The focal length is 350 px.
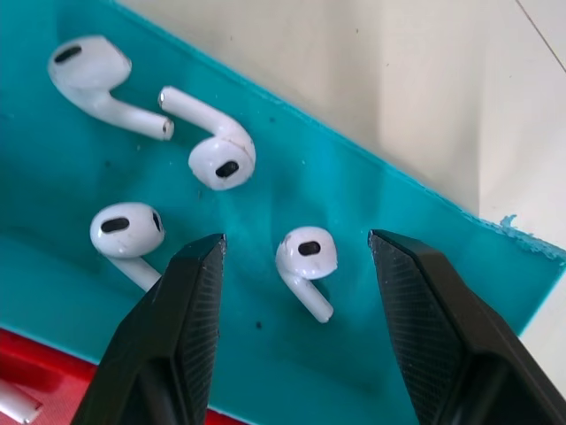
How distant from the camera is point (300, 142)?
0.11 meters

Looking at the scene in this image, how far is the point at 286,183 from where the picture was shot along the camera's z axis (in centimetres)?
11.4

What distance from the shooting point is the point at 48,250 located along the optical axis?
10.3 centimetres

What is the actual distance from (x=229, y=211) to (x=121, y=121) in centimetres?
4.1

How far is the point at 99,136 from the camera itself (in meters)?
0.10

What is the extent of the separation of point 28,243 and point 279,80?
0.09 meters

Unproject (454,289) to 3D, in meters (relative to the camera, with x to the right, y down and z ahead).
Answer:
(0.034, 0.015, 0.066)

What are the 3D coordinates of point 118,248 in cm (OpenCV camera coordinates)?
(-4.2, 0.9, 9.2)

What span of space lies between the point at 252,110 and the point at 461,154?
0.07 m

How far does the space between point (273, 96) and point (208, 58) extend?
22mm

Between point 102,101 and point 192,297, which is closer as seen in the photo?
point 192,297

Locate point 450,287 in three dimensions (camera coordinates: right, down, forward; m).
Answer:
(0.033, 0.014, 0.067)

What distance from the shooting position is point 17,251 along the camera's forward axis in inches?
3.86

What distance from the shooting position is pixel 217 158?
9.3 cm

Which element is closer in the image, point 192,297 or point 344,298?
point 192,297

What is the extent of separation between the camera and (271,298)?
0.12m

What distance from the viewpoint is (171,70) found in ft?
0.33

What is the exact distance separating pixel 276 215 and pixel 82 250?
0.06 meters

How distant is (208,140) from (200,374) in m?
0.06

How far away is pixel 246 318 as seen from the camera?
0.12 m

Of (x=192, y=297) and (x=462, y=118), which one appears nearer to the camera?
(x=192, y=297)
